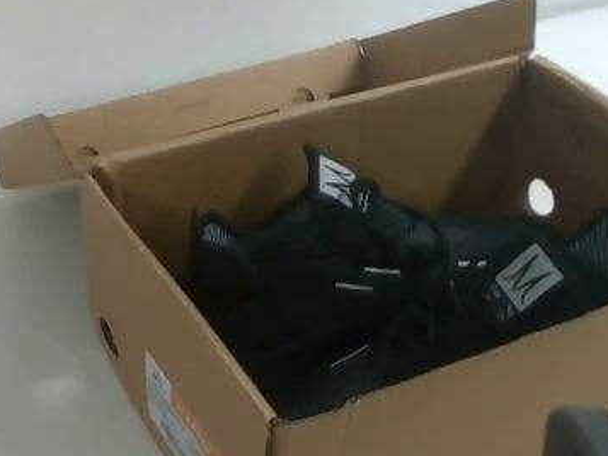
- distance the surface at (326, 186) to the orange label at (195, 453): 17.2 cm
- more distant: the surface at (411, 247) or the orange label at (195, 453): the surface at (411, 247)
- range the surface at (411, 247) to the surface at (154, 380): 17.3 cm
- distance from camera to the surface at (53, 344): 62.8 cm
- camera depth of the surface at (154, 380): 53.7 cm
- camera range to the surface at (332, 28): 93.0 cm
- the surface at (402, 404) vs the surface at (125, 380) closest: the surface at (402, 404)
